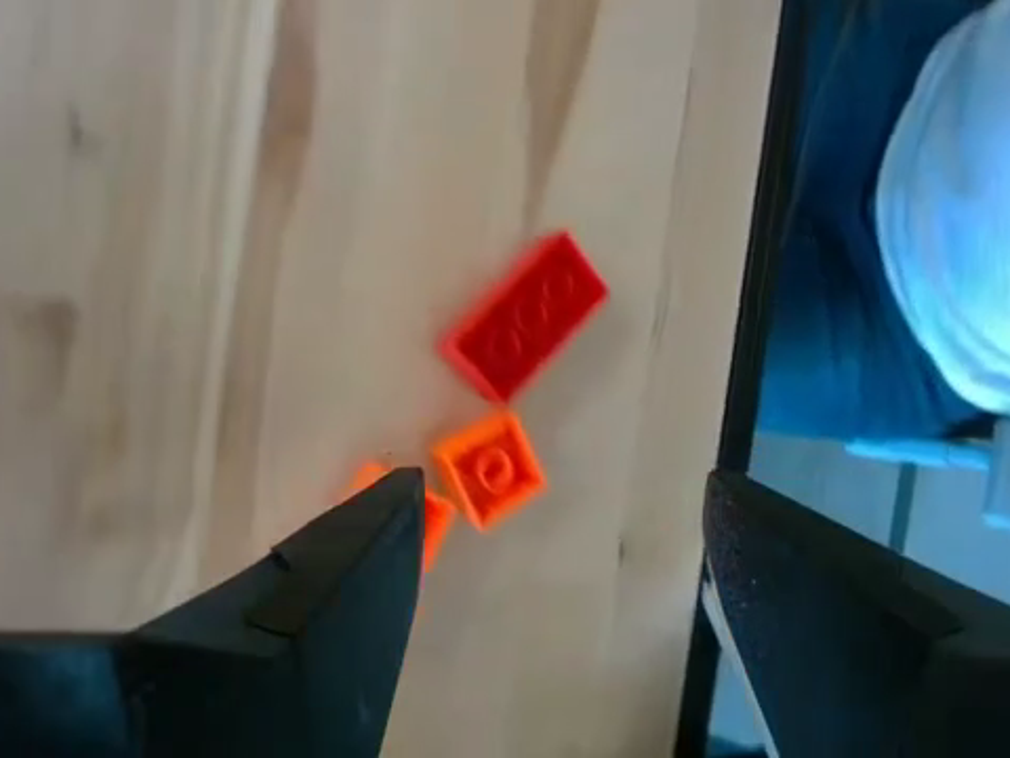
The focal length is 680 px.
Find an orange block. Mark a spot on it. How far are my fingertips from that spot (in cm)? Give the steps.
Where the fingertips would meet: at (577, 504), depth ≈ 11.0 cm
Orange block: at (482, 455), depth ≈ 25.8 cm
Ahead = object depth - fingertip depth = 25.8 - 11.0 = 14.8 cm
Right of the fingertips ≈ -2.2 cm
Down from the fingertips ≈ 0.8 cm
Total distance = sqrt(ahead^2 + right^2 + down^2) = sqrt(14.8^2 + (-2.2)^2 + 0.8^2) = 15.0 cm
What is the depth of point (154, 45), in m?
0.21
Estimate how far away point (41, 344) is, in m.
0.20
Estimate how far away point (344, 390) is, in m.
0.25
